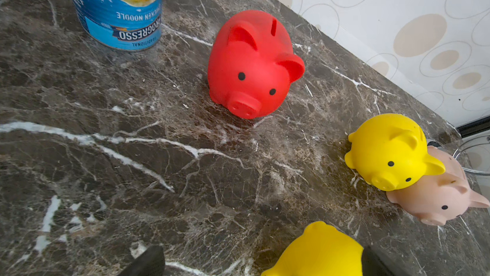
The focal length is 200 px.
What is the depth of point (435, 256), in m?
0.374
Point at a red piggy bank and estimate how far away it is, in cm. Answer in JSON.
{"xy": [255, 66], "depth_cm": 19.5}
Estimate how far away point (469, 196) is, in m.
0.300
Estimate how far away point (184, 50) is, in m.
0.275
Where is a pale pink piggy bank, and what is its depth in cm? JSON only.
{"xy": [439, 198], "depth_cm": 29.8}
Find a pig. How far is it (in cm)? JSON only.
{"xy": [388, 155], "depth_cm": 27.8}
